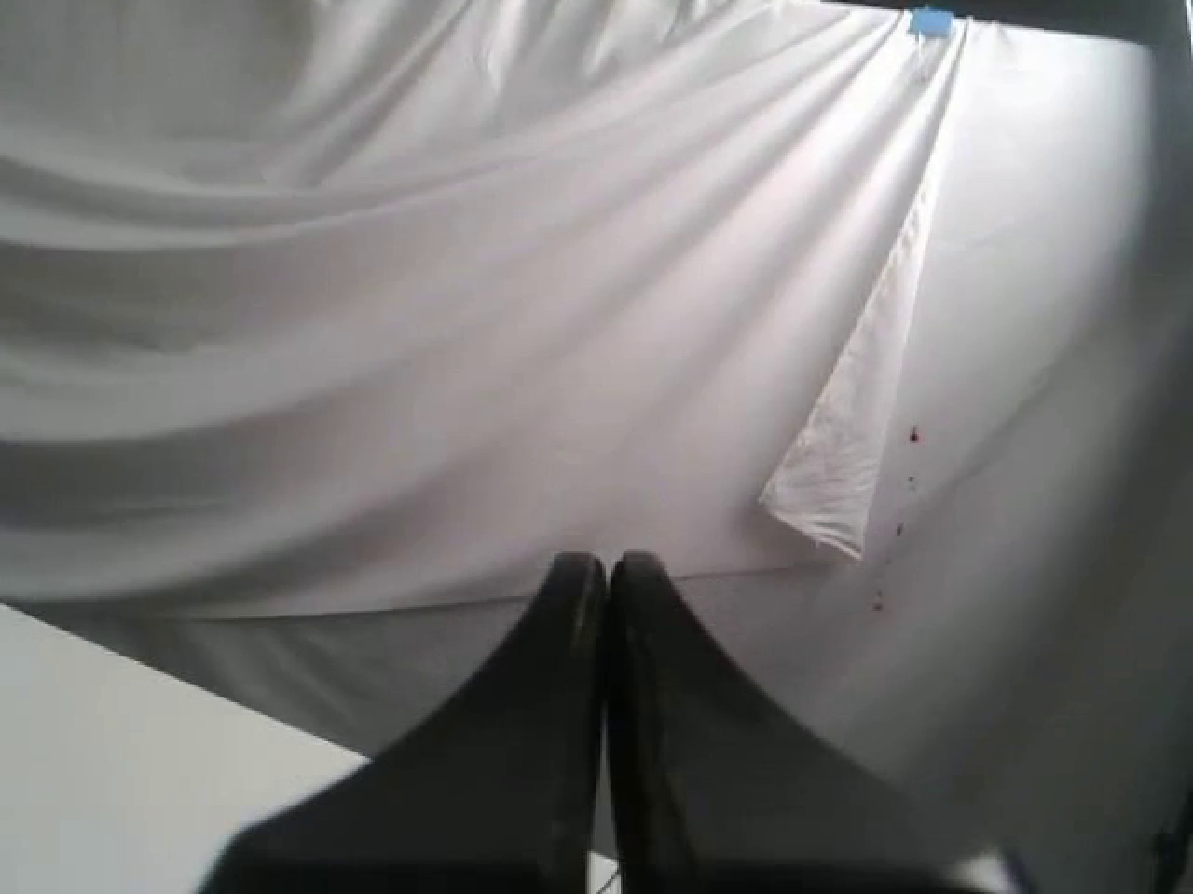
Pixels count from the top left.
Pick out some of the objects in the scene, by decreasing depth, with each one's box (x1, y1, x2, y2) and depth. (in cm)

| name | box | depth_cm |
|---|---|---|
| white fabric sheet | [0, 0, 964, 615] | 140.7 |
| white fabric sheet | [54, 26, 1193, 894] | 123.9 |

